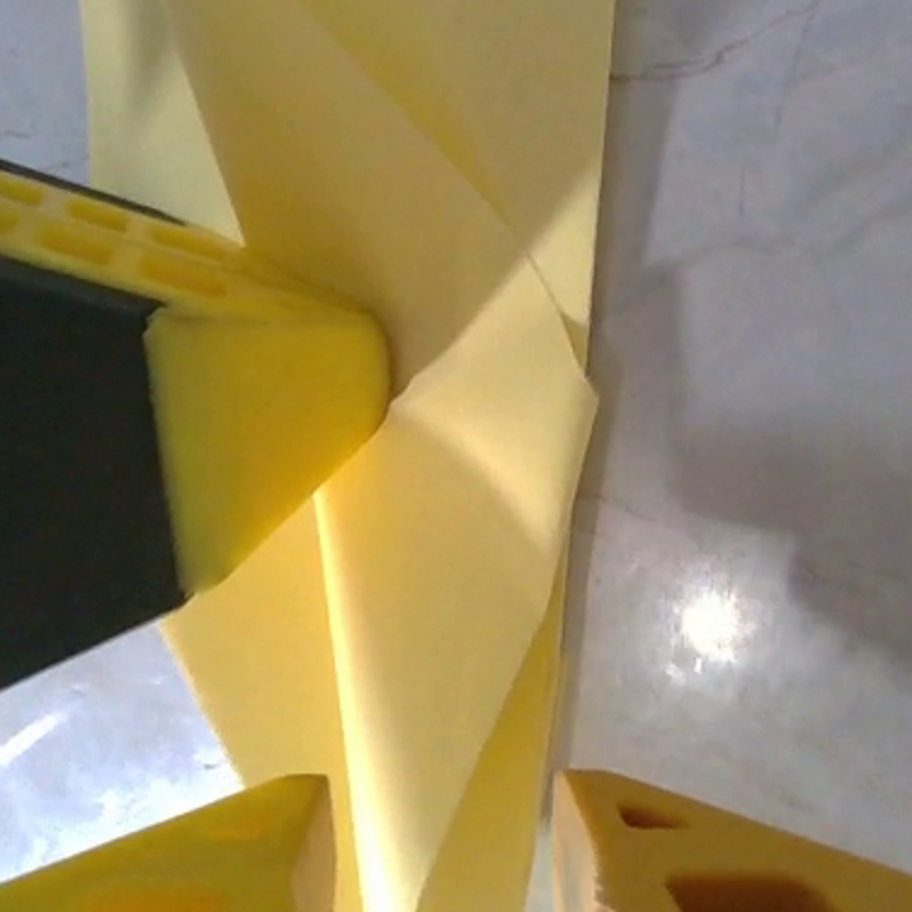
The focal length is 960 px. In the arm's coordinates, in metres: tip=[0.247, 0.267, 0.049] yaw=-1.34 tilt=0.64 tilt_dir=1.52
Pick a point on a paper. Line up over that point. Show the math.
Paper: at (352, 73)
Spot straight below the gripper: (617, 662)
Offset right in the image ≈ -0.038 m
Offset up in the image ≈ 0.074 m
Image right, in the arm's axes = (cos(yaw), sin(yaw)) = (cos(-1.34), sin(-1.34)) = (0.229, -0.973)
Image up, in the arm's axes = (-sin(yaw), cos(yaw)) = (0.973, 0.229)
Move = offset right × image right + offset up × image up = -0.038 × (0.229, -0.973) + 0.074 × (0.973, 0.229) = (0.063, 0.054) m
Goal = tip + move = (0.247, 0.267) + (0.063, 0.054) = (0.310, 0.321) m
Length of the move = √(0.063² + 0.054²) = 0.083 m
Lined up before the move (within 0.02 m)? 0.083 ≥ 0.02, so no
